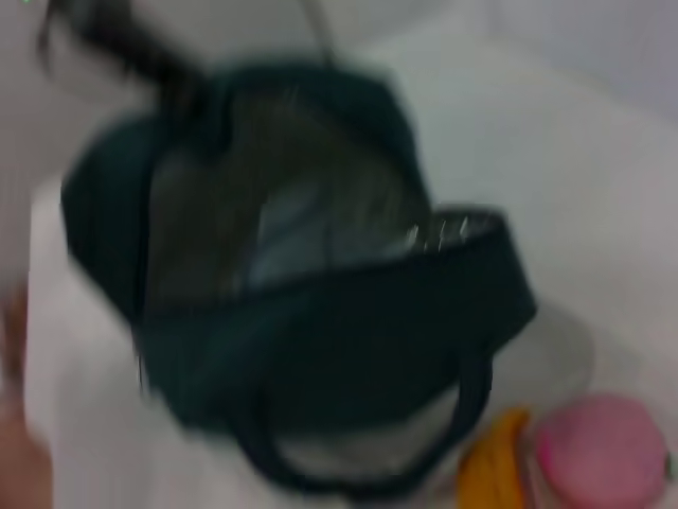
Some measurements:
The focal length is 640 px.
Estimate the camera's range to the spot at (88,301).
57.3 cm
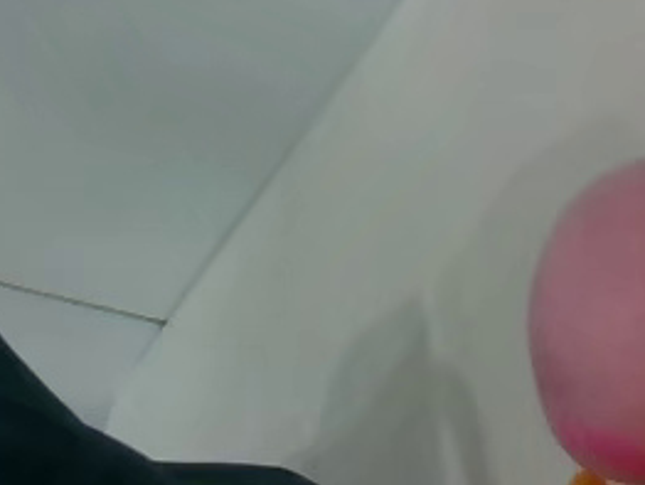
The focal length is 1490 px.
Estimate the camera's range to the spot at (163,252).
72.4 cm
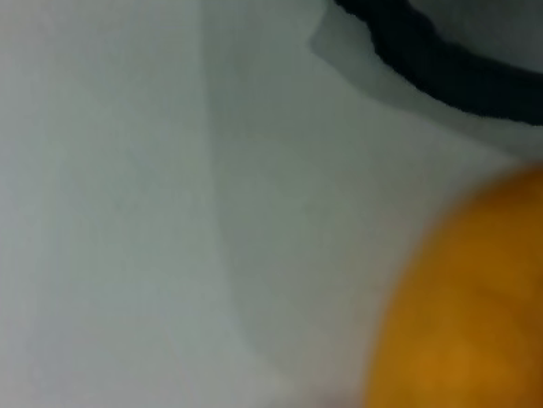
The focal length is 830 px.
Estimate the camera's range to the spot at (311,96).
22.5 cm
